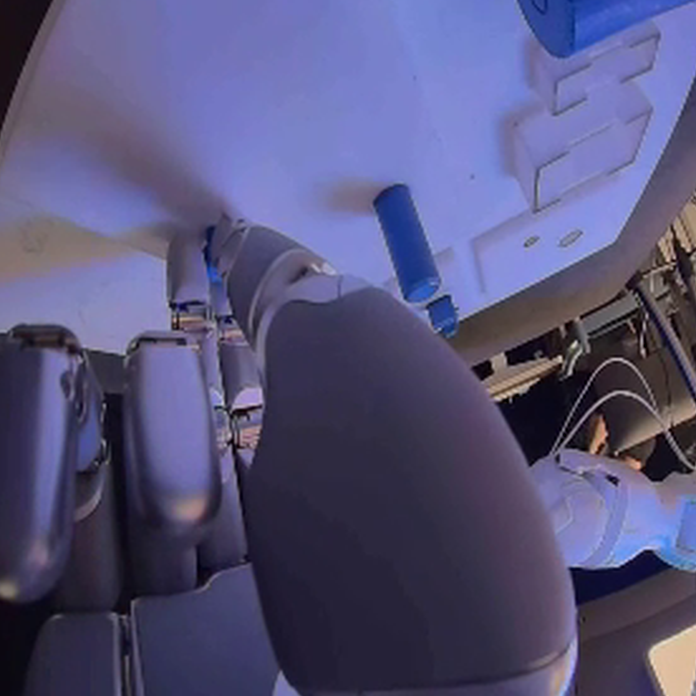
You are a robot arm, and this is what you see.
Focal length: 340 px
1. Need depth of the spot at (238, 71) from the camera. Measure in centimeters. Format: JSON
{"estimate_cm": 8.3}
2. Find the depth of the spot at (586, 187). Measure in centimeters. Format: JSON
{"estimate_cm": 18.8}
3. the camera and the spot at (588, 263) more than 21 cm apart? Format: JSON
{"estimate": true}
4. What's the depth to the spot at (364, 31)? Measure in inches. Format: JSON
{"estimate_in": 3.4}
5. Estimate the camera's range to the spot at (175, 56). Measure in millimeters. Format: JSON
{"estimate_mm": 71}
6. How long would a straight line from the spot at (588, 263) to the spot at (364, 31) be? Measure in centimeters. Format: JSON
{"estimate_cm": 39.0}
